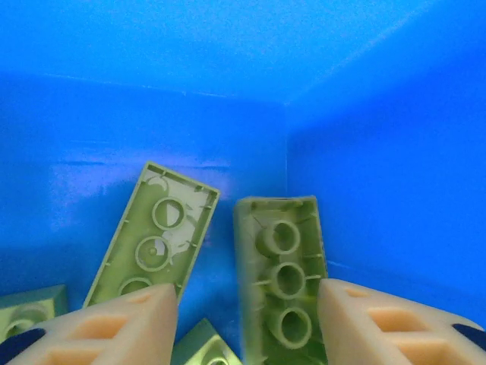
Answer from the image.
Prompt: If the image centre were the origin and the x-axis pointed left, would the blue bin @ (162, 80)'s x value be negative or positive?
Response: positive

Prompt: If a hook dragged the long green lego @ (154, 247) horizontally until it lined up with the picture's centre, would it move left or right?
Response: right

